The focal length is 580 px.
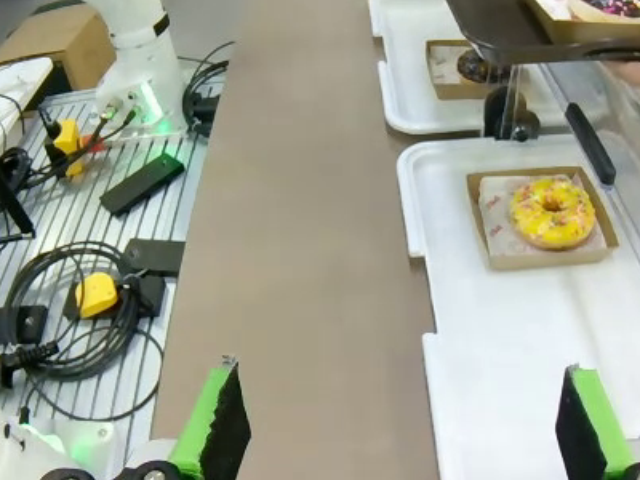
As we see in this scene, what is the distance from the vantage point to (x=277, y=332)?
1.880 feet

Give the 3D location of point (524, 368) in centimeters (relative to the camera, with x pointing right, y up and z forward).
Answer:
(18.4, -11.9, 49.8)

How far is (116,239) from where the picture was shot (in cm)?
90.8

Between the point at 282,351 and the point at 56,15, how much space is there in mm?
2890

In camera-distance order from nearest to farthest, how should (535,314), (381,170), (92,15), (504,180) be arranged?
(535,314), (504,180), (381,170), (92,15)

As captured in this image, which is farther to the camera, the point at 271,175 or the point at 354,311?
the point at 271,175

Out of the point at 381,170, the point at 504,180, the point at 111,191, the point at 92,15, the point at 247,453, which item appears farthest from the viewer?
the point at 92,15

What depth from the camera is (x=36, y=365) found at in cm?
72.3

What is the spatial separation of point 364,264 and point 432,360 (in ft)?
0.50

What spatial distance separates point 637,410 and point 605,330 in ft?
0.30

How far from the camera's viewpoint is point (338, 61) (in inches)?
36.01

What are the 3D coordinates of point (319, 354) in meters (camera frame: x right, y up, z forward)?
(-0.002, -0.110, 0.550)

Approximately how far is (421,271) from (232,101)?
1.437 ft

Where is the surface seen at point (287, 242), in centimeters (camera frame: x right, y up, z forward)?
(-3.7, -0.3, 65.4)

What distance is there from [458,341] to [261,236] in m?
0.26

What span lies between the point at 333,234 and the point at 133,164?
0.54 m

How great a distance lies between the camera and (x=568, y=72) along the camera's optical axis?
1.653ft

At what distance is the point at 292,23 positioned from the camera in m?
1.03

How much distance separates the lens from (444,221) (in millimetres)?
636

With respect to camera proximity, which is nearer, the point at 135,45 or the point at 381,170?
the point at 381,170

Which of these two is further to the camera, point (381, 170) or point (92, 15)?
point (92, 15)

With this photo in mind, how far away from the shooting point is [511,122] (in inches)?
25.98

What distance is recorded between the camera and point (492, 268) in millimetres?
584
